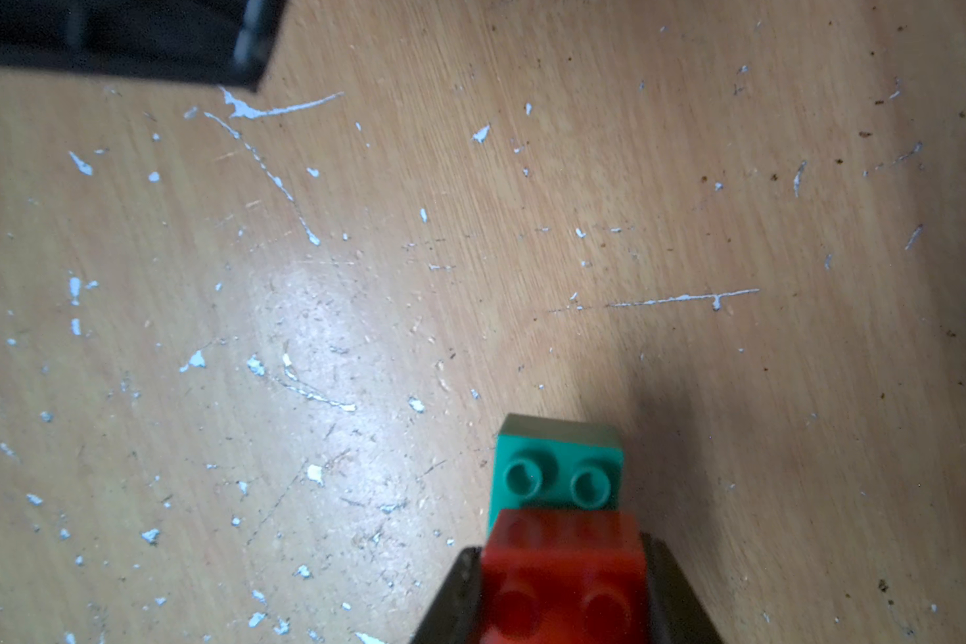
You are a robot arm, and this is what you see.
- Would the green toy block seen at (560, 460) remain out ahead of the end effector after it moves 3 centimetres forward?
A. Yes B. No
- B
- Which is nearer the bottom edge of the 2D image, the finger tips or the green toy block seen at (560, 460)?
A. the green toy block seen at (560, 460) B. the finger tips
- B
